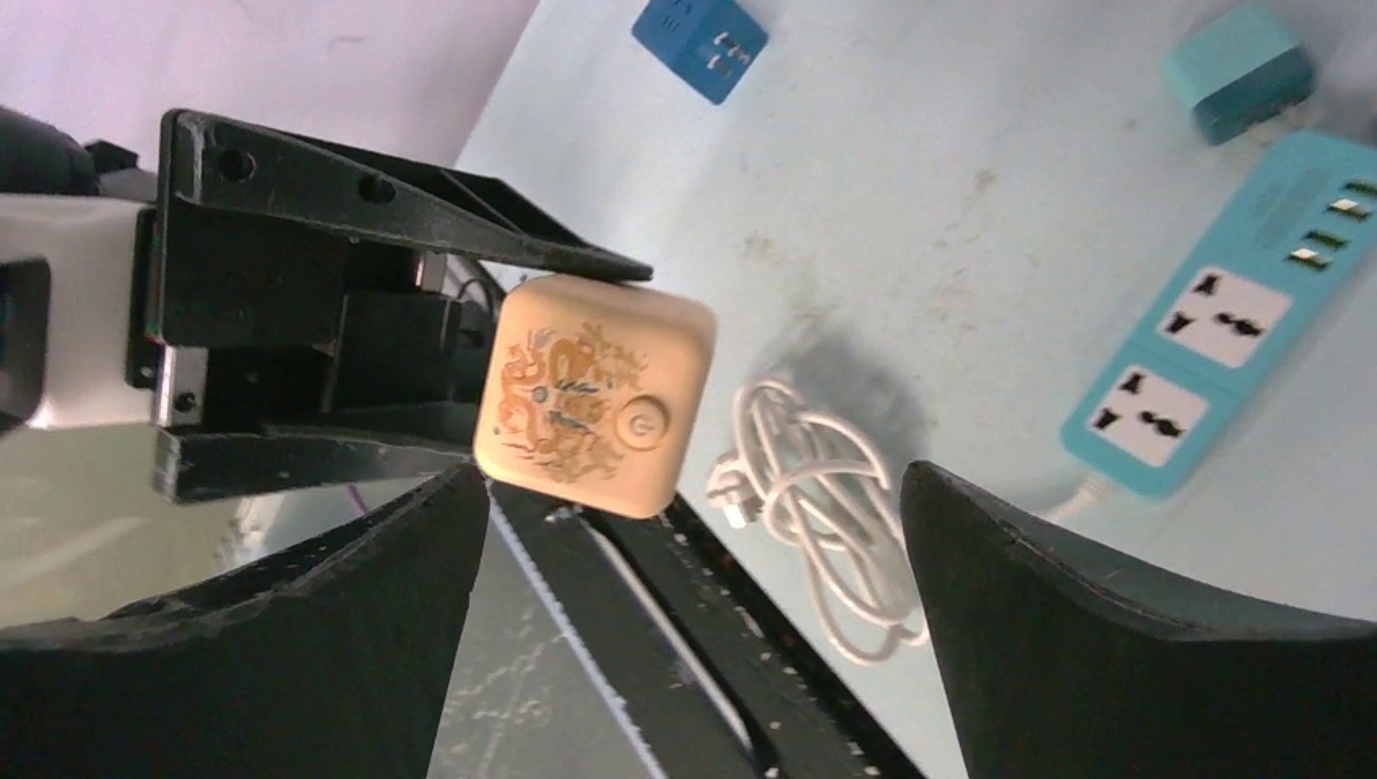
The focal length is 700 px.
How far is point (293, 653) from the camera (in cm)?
8.1
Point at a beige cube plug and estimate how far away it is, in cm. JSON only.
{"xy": [604, 344], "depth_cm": 18.0}
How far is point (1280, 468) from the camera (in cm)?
29.0
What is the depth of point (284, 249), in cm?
19.9
